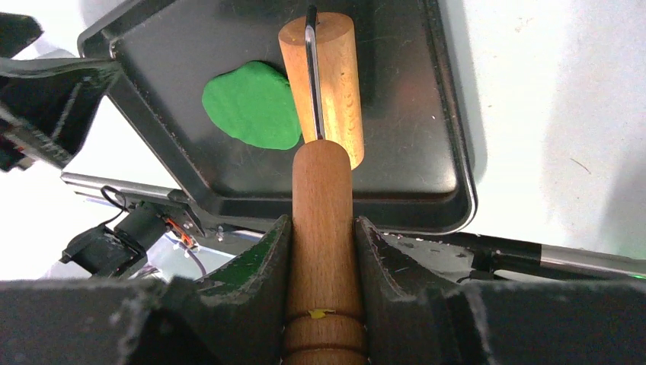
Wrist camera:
[INFO] farther item, the spot at pixel (541, 61) vs the spot at pixel (407, 49): The spot at pixel (407, 49)
[INFO] direct distance the spot at pixel (548, 176)–the spot at pixel (427, 264): 14.8 centimetres
[INFO] the spot at pixel (594, 96) depth estimate: 17.5 centimetres
[INFO] the spot at pixel (548, 176) range from camera: 21.6 centimetres
[INFO] depth separation the spot at pixel (466, 200) to the spot at pixel (427, 264): 8.9 centimetres
[INFO] the spot at pixel (595, 64) observed depth: 16.5 centimetres
